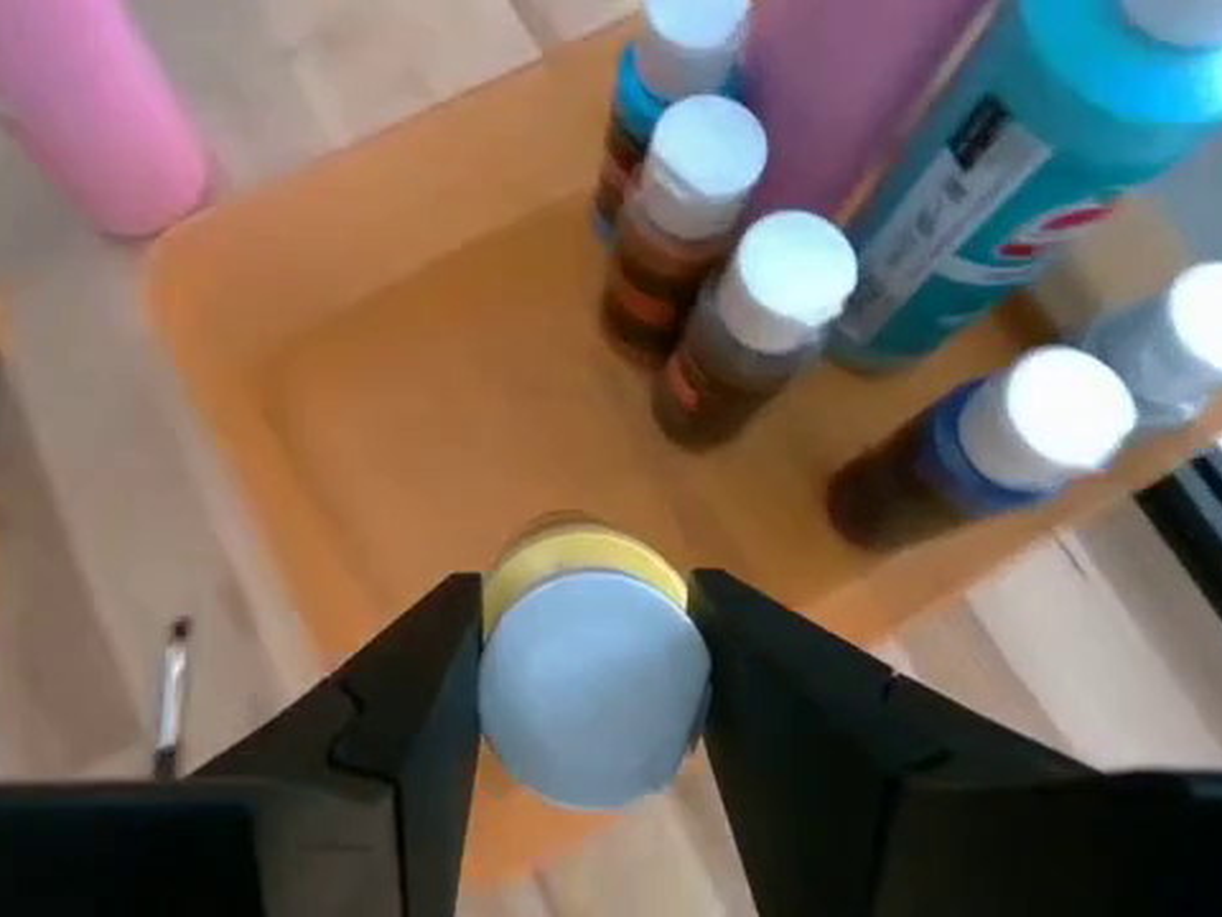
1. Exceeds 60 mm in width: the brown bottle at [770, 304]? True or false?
false
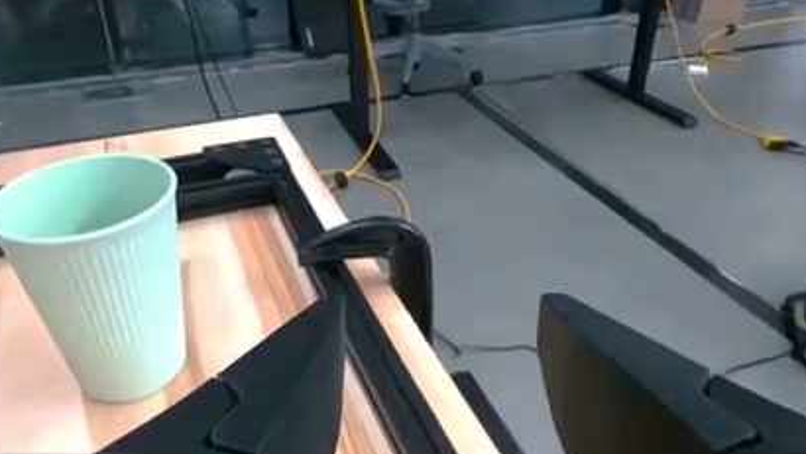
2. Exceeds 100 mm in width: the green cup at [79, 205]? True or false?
false
